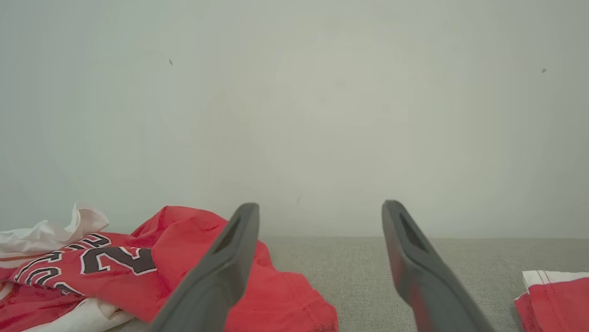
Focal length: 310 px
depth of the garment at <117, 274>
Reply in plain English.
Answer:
The depth at the garment at <117, 274> is 29.9 centimetres.
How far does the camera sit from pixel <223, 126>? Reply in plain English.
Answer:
The distance between the lens and pixel <223, 126> is 56.1 centimetres.
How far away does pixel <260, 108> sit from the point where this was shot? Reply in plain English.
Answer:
As far as I can tell, pixel <260, 108> is 54.0 centimetres from the camera.
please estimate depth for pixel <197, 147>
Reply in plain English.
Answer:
The depth of pixel <197, 147> is 58.0 centimetres.
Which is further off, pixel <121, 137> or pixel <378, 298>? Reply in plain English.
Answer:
In terms of distance to the camera, between pixel <121, 137> and pixel <378, 298> the larger belongs to pixel <121, 137>.
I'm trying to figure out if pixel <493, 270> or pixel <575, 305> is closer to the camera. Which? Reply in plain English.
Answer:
In this photo, of pixel <493, 270> and pixel <575, 305>, the one closer to the camera is pixel <575, 305>.
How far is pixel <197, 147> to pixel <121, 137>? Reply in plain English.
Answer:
Pixel <197, 147> and pixel <121, 137> are 14.8 centimetres apart.
